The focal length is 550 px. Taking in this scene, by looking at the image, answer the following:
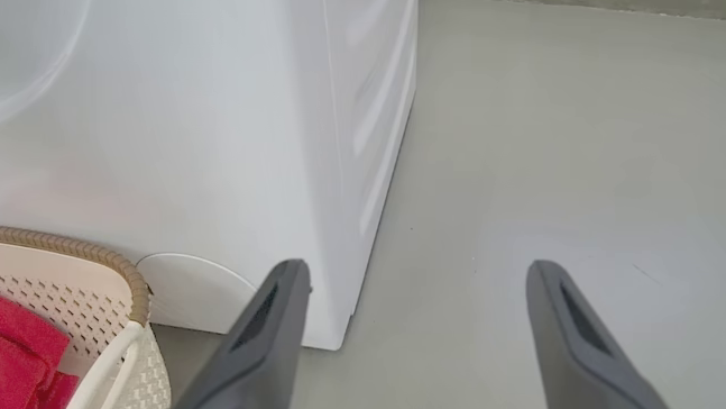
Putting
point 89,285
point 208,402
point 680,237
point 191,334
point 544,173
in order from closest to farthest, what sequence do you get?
point 208,402 < point 89,285 < point 191,334 < point 680,237 < point 544,173

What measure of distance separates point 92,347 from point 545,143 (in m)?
0.573

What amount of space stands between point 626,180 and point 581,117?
13.7 cm

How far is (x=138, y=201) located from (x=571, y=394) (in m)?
0.352

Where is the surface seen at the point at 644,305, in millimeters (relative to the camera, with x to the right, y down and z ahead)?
(281, 100, 527)

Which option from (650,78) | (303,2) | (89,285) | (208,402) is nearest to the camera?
(208,402)

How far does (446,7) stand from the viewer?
1.025 meters

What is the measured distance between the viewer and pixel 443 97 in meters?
0.802

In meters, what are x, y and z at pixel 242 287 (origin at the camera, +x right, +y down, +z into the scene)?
(-0.093, 0.064, 0.430)

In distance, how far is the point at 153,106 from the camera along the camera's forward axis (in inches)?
12.56

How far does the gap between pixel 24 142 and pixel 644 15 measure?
98.3 cm

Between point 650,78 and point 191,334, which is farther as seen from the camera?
point 650,78

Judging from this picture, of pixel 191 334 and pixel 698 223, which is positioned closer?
pixel 191 334

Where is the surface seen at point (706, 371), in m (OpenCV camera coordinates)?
(0.313, 0.152, 0.473)

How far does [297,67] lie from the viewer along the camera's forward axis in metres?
0.296

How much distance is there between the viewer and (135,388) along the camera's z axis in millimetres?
361

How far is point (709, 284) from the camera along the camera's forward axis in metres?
0.541

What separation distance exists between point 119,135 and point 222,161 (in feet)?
0.211

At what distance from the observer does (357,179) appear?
0.473 m

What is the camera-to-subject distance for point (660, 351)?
0.491 metres

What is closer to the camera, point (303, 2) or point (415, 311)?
point (303, 2)

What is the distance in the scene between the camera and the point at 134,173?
36.3 centimetres

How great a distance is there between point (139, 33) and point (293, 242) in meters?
0.157
